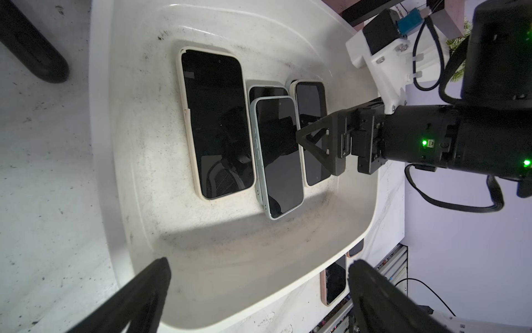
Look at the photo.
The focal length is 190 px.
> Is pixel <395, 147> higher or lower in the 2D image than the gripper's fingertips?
In the 2D image, pixel <395, 147> appears higher than the gripper's fingertips.
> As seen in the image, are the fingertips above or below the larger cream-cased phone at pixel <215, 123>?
In the image, the fingertips are below the larger cream-cased phone at pixel <215, 123>.
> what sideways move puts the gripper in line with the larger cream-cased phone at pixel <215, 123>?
5.2 cm to the left.
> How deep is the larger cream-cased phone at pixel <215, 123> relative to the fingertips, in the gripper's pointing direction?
Close to 14.4 cm.
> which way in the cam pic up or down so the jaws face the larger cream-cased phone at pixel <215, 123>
Head up to aim at the larger cream-cased phone at pixel <215, 123>.
